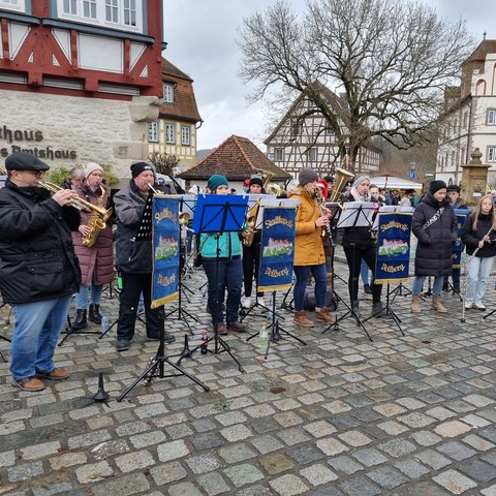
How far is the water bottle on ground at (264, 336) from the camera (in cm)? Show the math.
Edges: (264, 321), (264, 352)
Physical span ≈ 35.7 cm
Span in the image = 352 − 321 = 31 px
Focal length ≈ 470 px
Distance = focal length × physical span / span in the image = 470 × 35.7 / 31 = 541.3 cm
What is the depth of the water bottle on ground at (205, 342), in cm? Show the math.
Edges: (205, 329), (203, 354)
Physical span ≈ 28.4 cm
Span in the image = √((205 − 203)² + (354 − 329)²) = 25 px
Distance = focal length × physical span / span in the image = 470 × 28.4 / 25 = 533.9 cm
